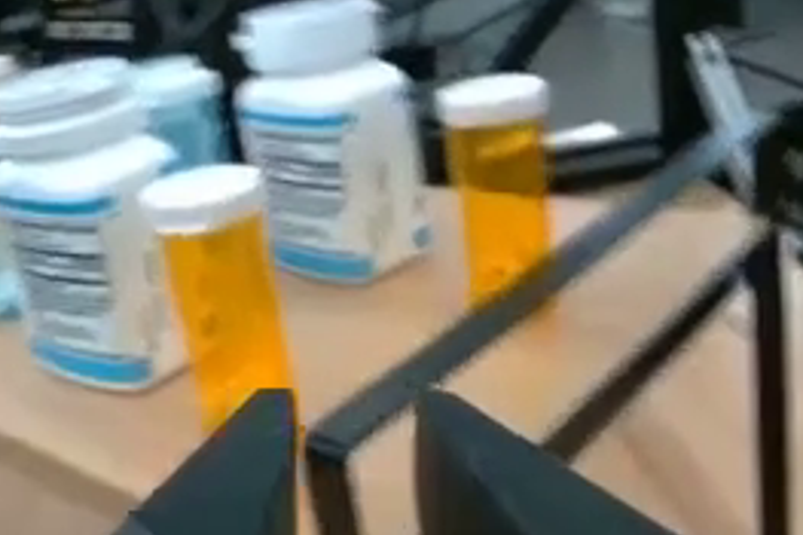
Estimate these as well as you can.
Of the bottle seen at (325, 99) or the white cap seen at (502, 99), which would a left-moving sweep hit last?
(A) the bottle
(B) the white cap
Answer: (A) the bottle
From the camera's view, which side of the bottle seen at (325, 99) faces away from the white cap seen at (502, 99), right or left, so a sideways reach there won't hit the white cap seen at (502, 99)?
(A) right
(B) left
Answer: (B) left
